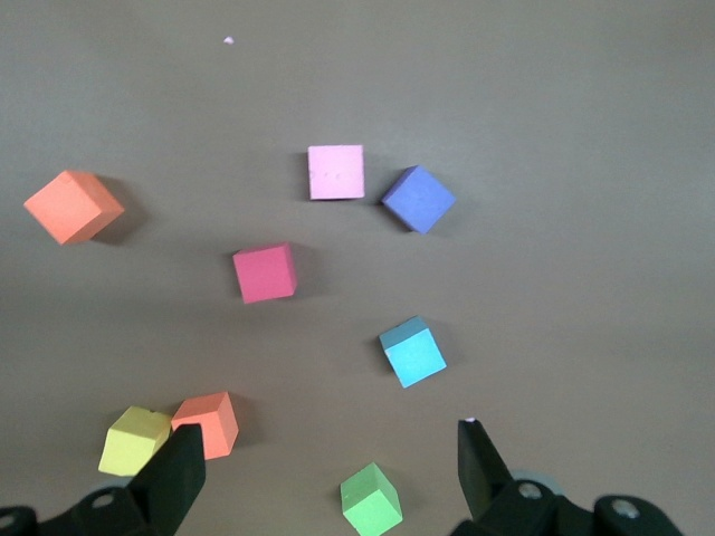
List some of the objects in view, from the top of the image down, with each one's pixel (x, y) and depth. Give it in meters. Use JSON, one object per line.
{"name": "light pink cube", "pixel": [335, 171], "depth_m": 0.496}
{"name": "blue cube", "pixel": [418, 199], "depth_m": 0.506}
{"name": "orange cube", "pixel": [74, 207], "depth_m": 0.484}
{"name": "light pink cube", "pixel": [266, 273], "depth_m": 0.505}
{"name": "blue cube", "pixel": [410, 347], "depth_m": 0.536}
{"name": "orange cube", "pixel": [215, 413], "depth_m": 0.533}
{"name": "yellow cube", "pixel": [139, 432], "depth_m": 0.535}
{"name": "green cube", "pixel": [370, 501], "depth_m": 0.570}

